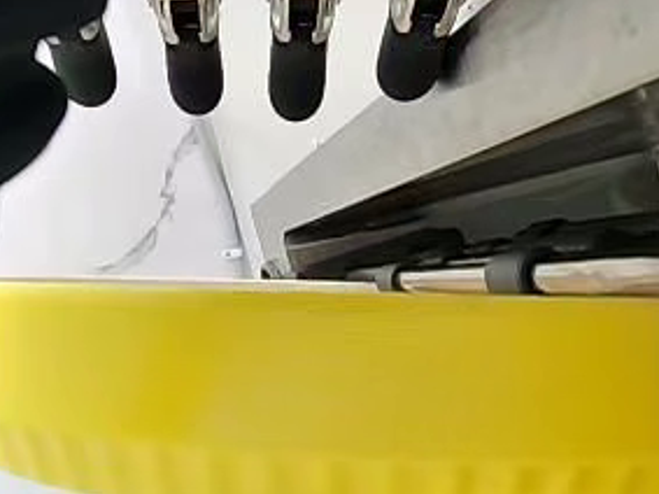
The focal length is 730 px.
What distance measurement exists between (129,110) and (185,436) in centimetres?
41.1

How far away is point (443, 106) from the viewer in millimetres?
192

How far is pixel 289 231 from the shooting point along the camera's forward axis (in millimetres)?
366

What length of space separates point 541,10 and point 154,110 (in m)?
0.400

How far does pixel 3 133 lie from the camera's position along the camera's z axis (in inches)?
2.30

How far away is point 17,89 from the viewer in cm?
5.9

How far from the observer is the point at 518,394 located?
134 millimetres

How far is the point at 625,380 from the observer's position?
5.38 inches

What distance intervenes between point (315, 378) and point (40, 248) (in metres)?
0.409

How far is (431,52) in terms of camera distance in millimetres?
162

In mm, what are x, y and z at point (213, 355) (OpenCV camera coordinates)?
(-22, 20, 138)

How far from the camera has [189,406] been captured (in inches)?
5.37

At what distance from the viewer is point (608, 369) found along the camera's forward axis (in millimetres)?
136

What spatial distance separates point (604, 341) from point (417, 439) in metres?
0.037

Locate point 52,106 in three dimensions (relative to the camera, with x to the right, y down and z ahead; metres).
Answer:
(-0.026, -0.013, 0.065)

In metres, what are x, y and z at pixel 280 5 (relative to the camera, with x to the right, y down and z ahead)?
(-0.011, -0.053, 0.158)
